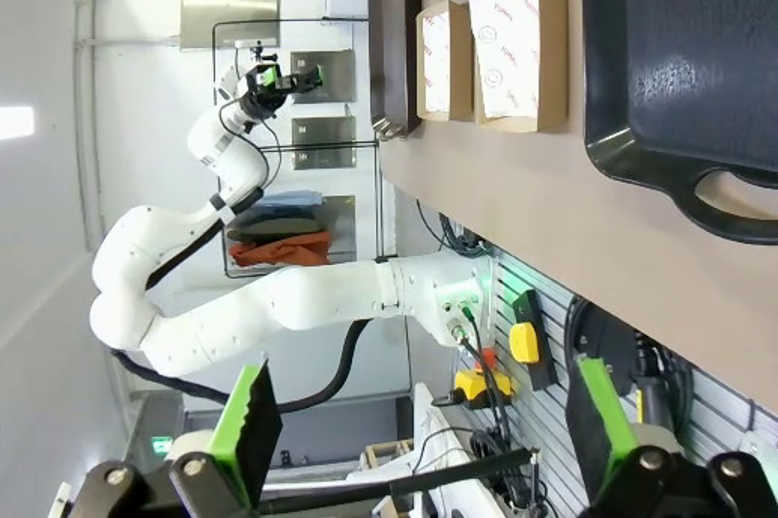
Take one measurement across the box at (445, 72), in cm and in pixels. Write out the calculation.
True size: about 14.4 cm
Edge pixels: (445, 2), (445, 119)
Size in pixels = 119 - 2 = 117 px
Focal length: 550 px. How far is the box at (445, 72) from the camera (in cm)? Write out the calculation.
Depth = focal length * true size / size in pixels = 550 * 14.4 / 117 = 67.7 cm
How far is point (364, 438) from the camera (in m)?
4.45
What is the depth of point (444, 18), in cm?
62.5
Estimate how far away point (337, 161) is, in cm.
424.2
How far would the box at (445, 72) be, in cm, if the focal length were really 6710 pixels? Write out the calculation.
Depth = focal length * true size / size in pixels = 6710 * 14.4 / 117 = 825.8 cm
